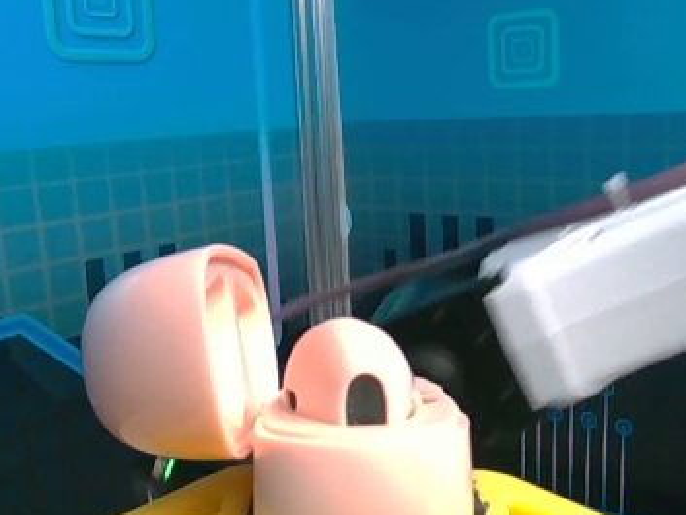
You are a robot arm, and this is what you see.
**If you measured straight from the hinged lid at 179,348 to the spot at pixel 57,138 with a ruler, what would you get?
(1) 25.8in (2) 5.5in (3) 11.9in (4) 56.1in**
1

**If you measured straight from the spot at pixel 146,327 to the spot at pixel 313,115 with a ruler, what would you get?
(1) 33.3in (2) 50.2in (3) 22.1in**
1

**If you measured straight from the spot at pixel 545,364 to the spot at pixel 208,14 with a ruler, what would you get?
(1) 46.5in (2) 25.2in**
2

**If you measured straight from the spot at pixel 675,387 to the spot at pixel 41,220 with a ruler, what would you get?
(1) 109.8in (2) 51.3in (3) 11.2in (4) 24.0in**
4

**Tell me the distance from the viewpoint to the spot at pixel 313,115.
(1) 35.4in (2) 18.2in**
1

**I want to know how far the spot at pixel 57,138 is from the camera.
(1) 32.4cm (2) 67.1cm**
2

